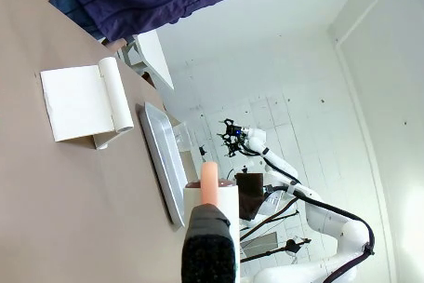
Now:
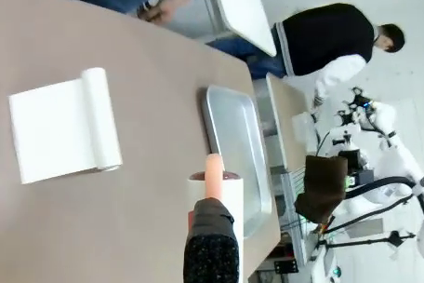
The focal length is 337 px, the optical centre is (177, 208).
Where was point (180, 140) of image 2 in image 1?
[132, 138]
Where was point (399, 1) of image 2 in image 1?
[278, 38]
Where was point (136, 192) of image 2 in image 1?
[113, 168]
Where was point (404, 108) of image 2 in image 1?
[286, 134]
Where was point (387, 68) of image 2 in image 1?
[267, 100]
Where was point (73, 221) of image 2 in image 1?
[82, 178]
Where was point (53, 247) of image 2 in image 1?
[72, 194]
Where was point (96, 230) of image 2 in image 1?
[95, 190]
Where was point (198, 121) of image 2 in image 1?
[139, 128]
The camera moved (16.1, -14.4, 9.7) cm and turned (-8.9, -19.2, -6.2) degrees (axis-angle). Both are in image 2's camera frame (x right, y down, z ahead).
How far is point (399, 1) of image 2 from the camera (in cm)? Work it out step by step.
In image 1: (278, 38)
Lens distortion: too large to triangulate
Estimated depth ~ 266.9 cm
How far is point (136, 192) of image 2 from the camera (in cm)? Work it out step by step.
In image 1: (113, 168)
Lens distortion: small
Without the rotation = (113, 168) rotated by (8.9, 19.2, 6.2) degrees = (235, 113)
Parallax in x = 235 - 136 = 99 px
Pixels from centre = 235 - 177 = 58 px
Depth = (focal length * move right - pixels from centre * move ahead) / parallax = (337 * 16.1 - 58 * 9.7) / 99 = (5425.7 - 562.6) / 99 = 4863.1 / 99 = 49.1 cm
